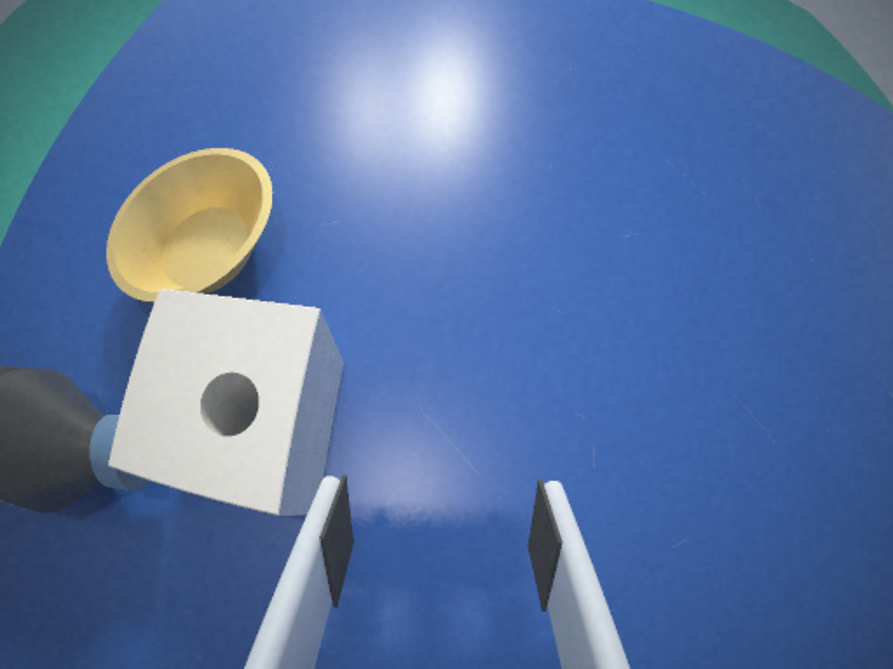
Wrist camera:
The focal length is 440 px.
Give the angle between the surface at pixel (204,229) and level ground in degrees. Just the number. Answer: 0
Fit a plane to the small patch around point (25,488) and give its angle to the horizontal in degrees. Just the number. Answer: 58
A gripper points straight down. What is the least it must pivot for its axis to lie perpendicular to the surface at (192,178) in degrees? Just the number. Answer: 58
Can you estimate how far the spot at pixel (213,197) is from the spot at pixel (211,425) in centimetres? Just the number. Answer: 15
